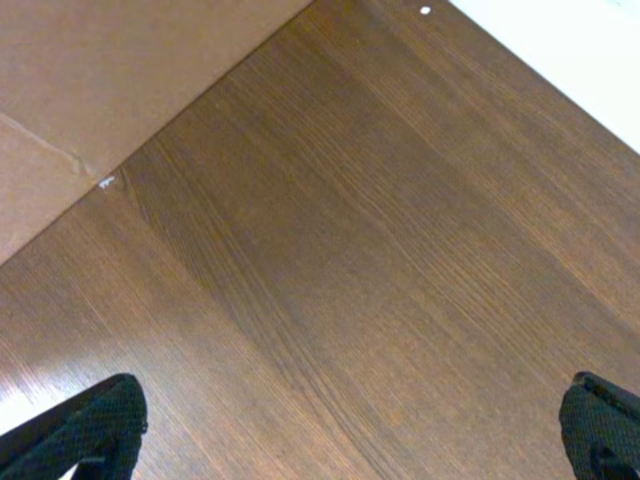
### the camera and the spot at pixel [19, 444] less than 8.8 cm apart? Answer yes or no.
Yes.

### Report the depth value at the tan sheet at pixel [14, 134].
41.3 cm.

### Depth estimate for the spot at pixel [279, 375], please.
42.7 cm.

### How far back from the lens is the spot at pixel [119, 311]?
46.6 cm.

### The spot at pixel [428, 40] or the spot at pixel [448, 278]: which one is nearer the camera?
The spot at pixel [448, 278].

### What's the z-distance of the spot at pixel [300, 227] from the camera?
45.8 cm.

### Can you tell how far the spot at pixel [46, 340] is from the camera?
47.0 cm.

